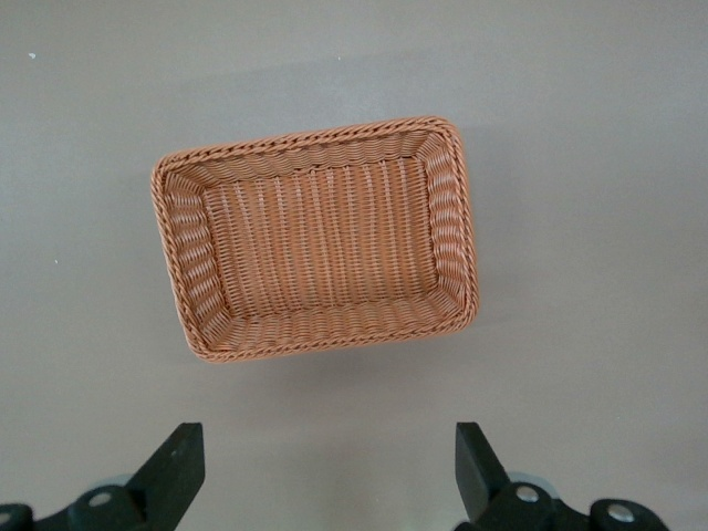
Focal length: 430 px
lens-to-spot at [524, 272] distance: 54.4 centimetres
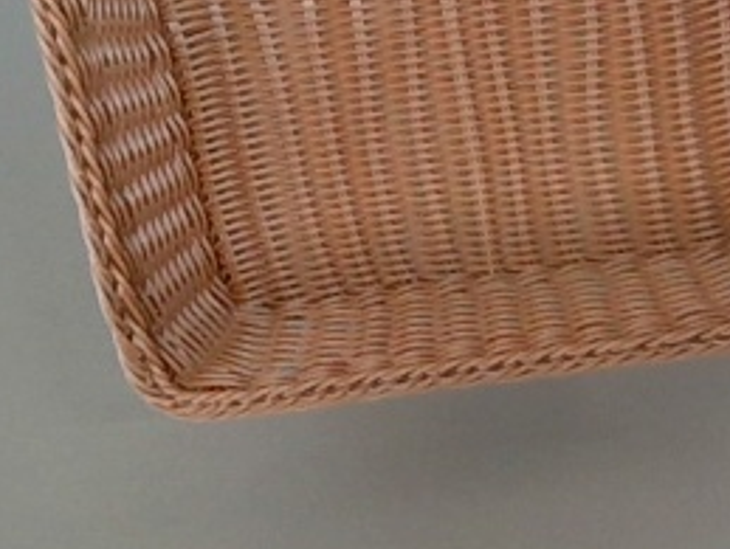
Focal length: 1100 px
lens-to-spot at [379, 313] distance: 54.8 centimetres
